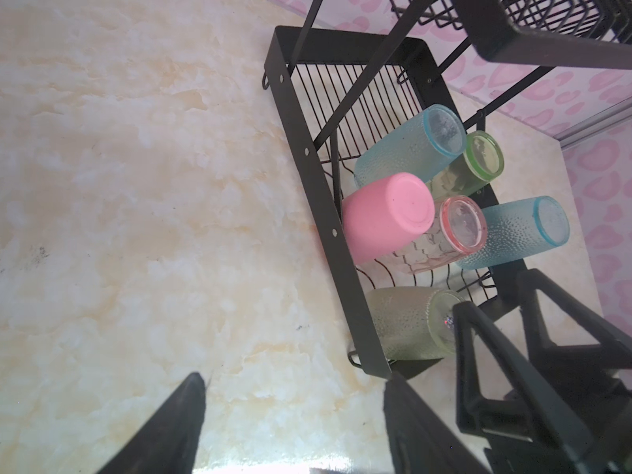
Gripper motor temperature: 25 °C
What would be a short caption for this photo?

Cups on a metal rack

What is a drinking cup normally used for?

It is used for holding drinks.

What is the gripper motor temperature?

The gripper motor temperature is 25 °C.

Report the point-to-point distance between the dish rack at pixel (318, 185) and the spot at (395, 234). I need it in cm. Number only.

10.2

Camera-wise, the dish rack at pixel (318, 185) or the yellow-green cup at pixel (407, 323), which is closer?

yellow-green cup

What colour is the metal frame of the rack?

The metal frame of the rack is black.

